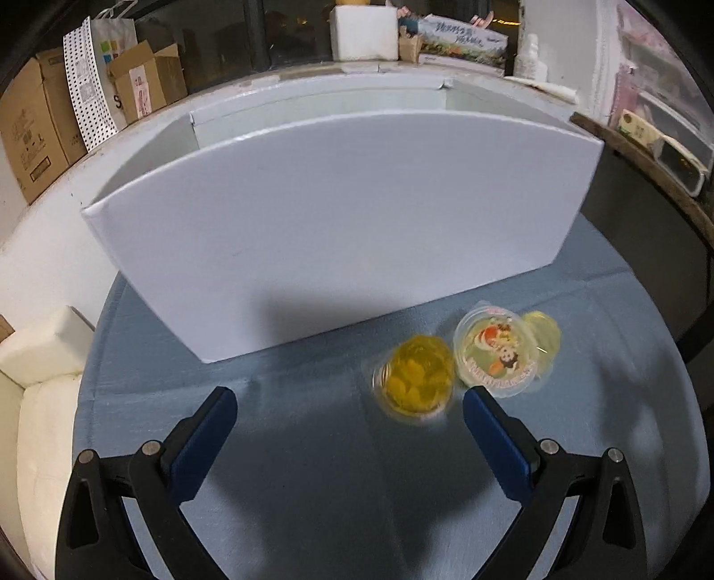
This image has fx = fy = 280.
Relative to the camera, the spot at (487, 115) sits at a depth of 3.1 inches.
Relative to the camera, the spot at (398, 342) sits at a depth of 6.3 inches.
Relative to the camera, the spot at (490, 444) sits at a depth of 3.2 inches.
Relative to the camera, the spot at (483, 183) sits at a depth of 4.2 inches.
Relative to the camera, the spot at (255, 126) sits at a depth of 8.5 inches.
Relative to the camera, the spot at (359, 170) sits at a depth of 3.5 inches.
